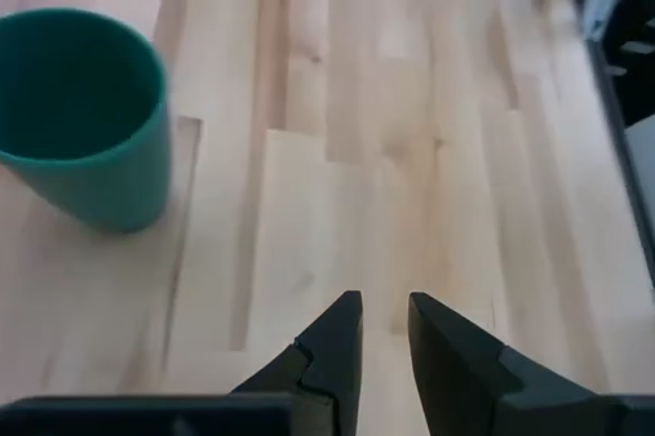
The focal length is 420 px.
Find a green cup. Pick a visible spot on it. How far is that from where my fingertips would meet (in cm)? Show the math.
Where the fingertips would meet: pixel (387, 309), depth: about 11.0 cm
Green cup: pixel (56, 85), depth: about 20.3 cm
Ahead = object depth - fingertip depth = 20.3 - 11.0 = 9.3 cm
Right of the fingertips: about -15.4 cm
Down from the fingertips: about -9.3 cm
Distance = sqrt(ahead^2 + right^2 + down^2) = sqrt(9.3^2 + (-15.4)^2 + (-9.3)^2) = 20.3 cm
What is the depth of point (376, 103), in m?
0.340
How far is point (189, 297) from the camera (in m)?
0.249
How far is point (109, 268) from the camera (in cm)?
24.3
